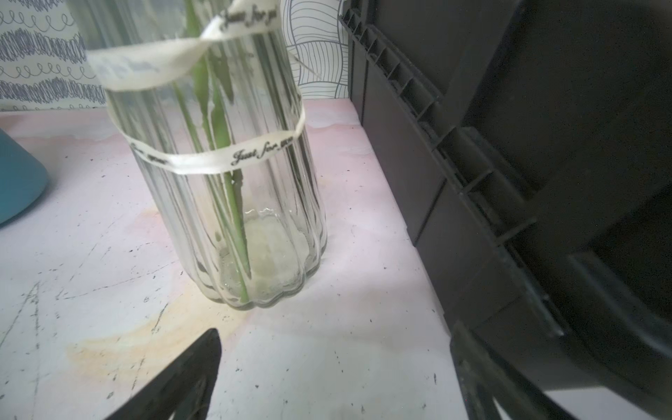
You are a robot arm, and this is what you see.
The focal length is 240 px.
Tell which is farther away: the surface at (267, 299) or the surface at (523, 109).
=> The surface at (267, 299)
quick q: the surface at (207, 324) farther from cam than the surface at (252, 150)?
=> Yes
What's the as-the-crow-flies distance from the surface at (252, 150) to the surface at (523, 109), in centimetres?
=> 10.8 cm
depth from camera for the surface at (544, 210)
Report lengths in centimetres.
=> 7.9 cm
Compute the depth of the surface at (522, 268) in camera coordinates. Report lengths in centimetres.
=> 8.2 cm
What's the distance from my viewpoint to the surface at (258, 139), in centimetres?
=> 9.1 cm
